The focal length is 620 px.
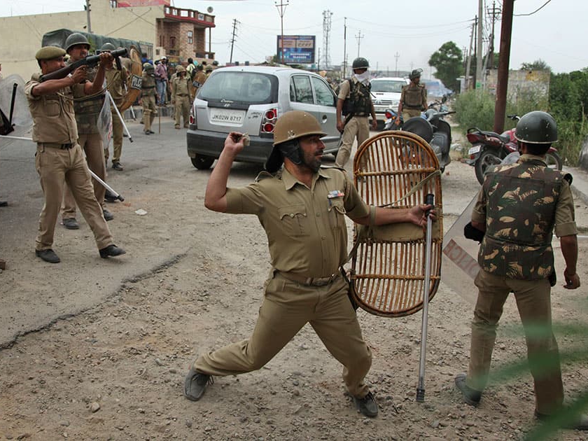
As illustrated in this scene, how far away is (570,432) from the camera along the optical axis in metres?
1.00

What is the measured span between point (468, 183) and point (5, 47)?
51287 mm

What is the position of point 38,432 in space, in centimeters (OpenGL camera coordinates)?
(-123, -102, -296)

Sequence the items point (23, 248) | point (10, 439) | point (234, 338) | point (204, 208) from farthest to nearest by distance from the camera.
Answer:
point (204, 208) > point (23, 248) > point (234, 338) > point (10, 439)

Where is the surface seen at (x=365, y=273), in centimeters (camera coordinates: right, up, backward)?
(40, -30, -348)

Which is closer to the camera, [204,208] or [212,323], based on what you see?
[212,323]

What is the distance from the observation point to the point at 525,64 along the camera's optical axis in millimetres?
34696

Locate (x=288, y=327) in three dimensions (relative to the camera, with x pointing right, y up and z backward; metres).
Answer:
(-0.03, -0.53, -3.05)

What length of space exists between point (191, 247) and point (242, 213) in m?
2.98

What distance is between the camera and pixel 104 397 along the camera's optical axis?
332cm

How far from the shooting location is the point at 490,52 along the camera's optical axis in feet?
120

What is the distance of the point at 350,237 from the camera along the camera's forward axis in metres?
6.68

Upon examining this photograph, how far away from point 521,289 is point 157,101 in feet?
66.6

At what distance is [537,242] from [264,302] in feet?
4.63

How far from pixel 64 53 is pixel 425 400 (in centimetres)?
390

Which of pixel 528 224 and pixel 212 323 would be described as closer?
pixel 528 224

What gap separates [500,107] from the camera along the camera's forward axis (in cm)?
1112

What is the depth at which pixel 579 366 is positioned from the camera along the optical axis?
3.30ft

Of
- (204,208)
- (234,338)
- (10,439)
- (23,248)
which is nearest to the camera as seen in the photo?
(10,439)

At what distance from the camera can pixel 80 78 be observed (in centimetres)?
484

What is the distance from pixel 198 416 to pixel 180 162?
783 cm

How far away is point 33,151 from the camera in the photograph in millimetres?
10855

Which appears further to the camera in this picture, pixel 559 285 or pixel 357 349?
pixel 559 285
